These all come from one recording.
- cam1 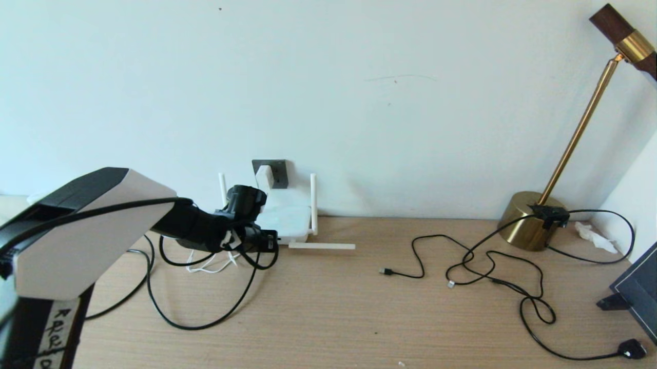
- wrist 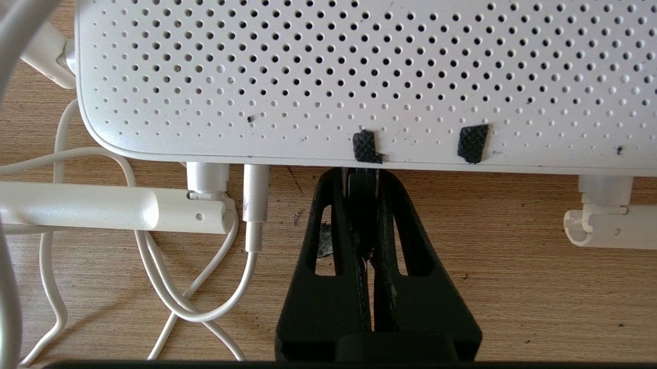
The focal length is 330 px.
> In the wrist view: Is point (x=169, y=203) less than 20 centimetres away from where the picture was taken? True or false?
True
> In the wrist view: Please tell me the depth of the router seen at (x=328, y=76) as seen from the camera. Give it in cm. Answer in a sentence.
From the look of it, the router seen at (x=328, y=76) is 10.8 centimetres from the camera.
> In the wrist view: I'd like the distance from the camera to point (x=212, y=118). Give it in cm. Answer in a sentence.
From the lens, point (x=212, y=118) is about 11.0 centimetres away.
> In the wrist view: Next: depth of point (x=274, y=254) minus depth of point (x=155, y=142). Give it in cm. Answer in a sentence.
The depth gap between point (x=155, y=142) and the farther point (x=274, y=254) is 4.6 centimetres.
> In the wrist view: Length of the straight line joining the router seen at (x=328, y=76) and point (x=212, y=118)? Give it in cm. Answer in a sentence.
In the real scene, the router seen at (x=328, y=76) and point (x=212, y=118) are separated by 4.1 centimetres, point to point.
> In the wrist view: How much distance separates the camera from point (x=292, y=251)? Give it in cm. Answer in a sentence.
The camera depth at point (x=292, y=251) is 15.8 centimetres.
